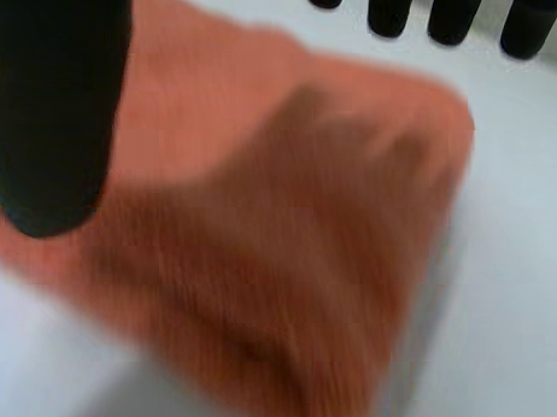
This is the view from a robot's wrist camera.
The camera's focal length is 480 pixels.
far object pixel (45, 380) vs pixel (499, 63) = Pixel (499, 63).
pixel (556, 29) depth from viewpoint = 21 in.
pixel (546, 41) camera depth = 21 in.
